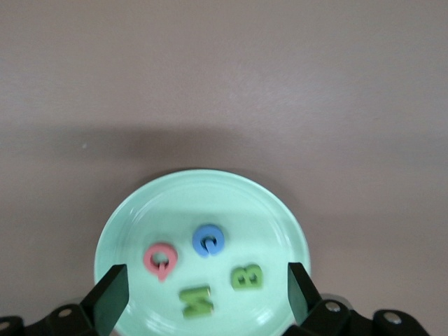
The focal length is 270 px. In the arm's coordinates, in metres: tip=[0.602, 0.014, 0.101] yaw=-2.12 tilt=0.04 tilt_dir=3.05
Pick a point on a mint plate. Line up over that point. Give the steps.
Mint plate: at (125, 224)
Spot straight below the gripper: (211, 216)
Offset right in the image ~ -0.079 m
Offset up in the image ~ -0.004 m
Image right, in the arm's axes = (cos(yaw), sin(yaw)) = (cos(-2.12), sin(-2.12)) = (-0.522, -0.853)
Image up, in the arm's axes = (-sin(yaw), cos(yaw)) = (0.853, -0.522)
Move = offset right * image right + offset up * image up = -0.079 * (-0.522, -0.853) + (-0.004) * (0.853, -0.522) = (0.038, 0.069) m
New position = tip + move = (0.602, 0.014) + (0.038, 0.069) = (0.640, 0.083) m
Distance to move = sqrt(0.038**2 + 0.069**2) = 0.079 m
Already lined up (within 0.02 m)? 0.079 >= 0.02, so no
